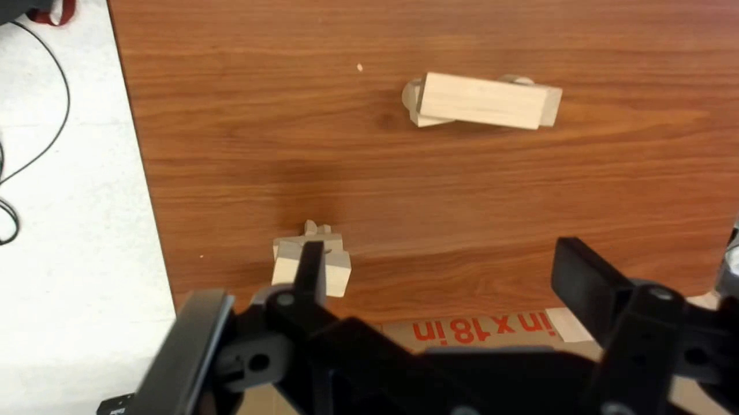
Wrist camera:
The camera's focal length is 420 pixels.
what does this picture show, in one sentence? a black gripper over a brown wood-grain table with a few pale wooden blocks arranged in two groups.
i need the depth for point x=597, y=173
Round it. 41 centimetres
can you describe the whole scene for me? a wood-grain tabletop is seen from above with two groups of pale wooden blocks on it, one near the top and one lower down on the left. black gripper parts reach in from the bottom, over some cardboard with red printing. on the left there's a white surface with a thin black cable on it.
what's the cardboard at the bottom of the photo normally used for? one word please packaging
